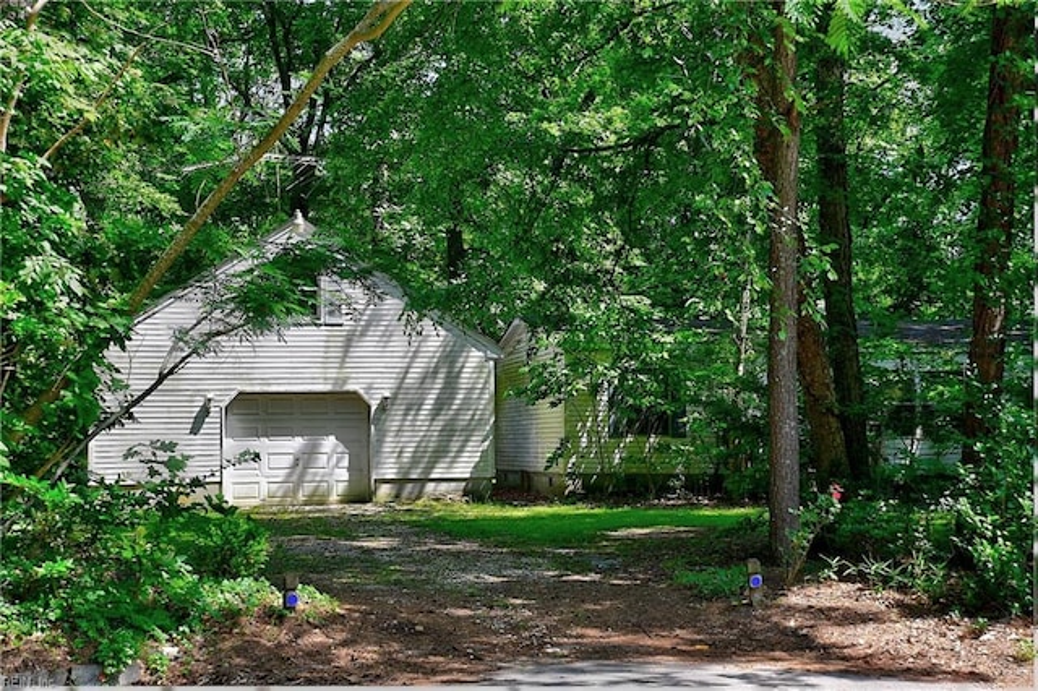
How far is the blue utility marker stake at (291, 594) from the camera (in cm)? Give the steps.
Endpoints: (290, 573), (290, 611)
Physical size ≈ 28.5 cm
Size in the image = 611 - 573 = 38 px
Focal length ≈ 1100 px
Depth = focal length * physical size / size in the image = 1100 * 28.5 / 38 = 825.0 cm
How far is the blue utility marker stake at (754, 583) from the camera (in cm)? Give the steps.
Endpoints: (755, 558), (756, 608)
Physical size ≈ 40.4 cm
Size in the image = sqrt((756 - 755)^2 + (608 - 558)^2) = 50 px
Depth = focal length * physical size / size in the image = 1100 * 40.4 / 50 = 888.8 cm
